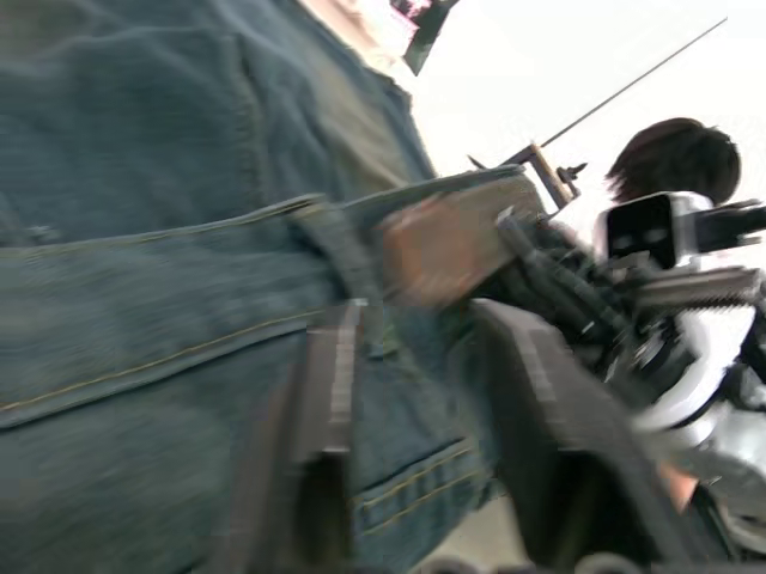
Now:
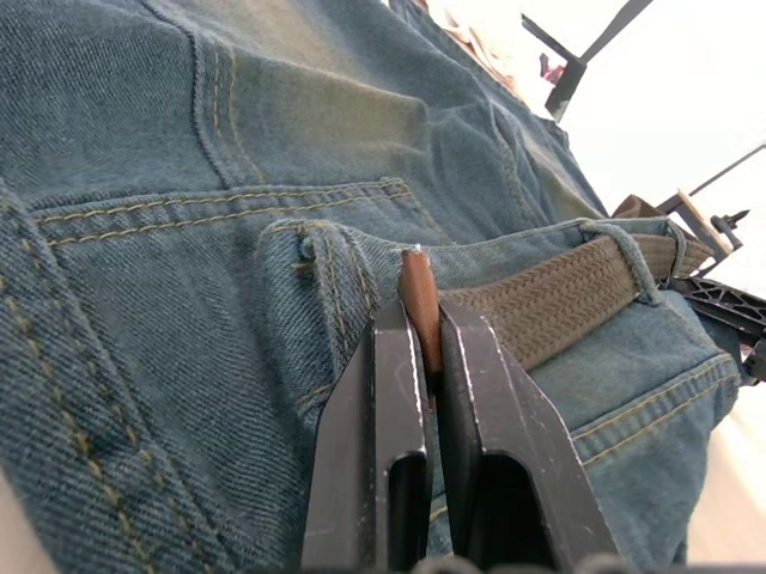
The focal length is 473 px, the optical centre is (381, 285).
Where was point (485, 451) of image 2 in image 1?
on the gripper
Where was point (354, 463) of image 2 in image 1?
on the gripper
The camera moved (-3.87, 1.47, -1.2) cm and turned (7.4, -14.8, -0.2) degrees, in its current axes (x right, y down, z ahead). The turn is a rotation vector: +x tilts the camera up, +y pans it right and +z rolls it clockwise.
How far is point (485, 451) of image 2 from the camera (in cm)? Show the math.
Match in image 1: it moves with the camera, so can't triangulate
Estimated depth ≈ 6.0 cm
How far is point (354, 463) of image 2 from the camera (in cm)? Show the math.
Match in image 1: it moves with the camera, so can't triangulate
Estimated depth ≈ 6.0 cm
